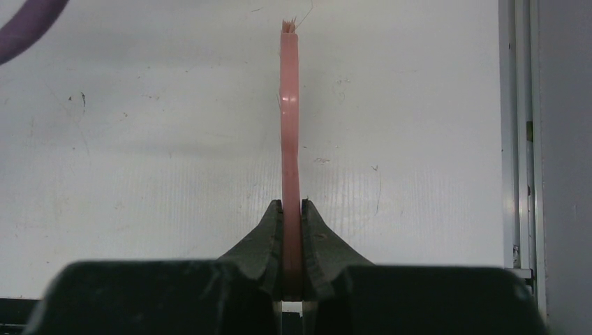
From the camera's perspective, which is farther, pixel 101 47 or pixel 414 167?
pixel 101 47

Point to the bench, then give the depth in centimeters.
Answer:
(139, 139), 35.0 centimeters

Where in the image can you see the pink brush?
(290, 118)

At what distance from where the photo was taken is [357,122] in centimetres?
34.1

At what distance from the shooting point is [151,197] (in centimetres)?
34.3

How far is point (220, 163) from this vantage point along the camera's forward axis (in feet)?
1.126

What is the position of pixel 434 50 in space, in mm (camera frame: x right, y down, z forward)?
(164, -136, 346)

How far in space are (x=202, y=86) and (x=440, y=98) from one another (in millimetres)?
275

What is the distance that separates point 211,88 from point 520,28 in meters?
0.385

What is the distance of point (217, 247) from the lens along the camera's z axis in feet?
1.099

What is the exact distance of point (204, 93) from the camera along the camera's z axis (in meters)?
0.352

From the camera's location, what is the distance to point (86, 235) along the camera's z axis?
0.343 metres

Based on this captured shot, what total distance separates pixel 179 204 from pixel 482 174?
1.118ft

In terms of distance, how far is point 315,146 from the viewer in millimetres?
340

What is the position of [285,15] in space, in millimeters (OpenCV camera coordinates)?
(-10, -182, 357)

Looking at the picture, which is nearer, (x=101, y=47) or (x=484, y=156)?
(x=484, y=156)

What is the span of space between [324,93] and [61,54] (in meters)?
0.321

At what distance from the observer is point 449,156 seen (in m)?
0.333
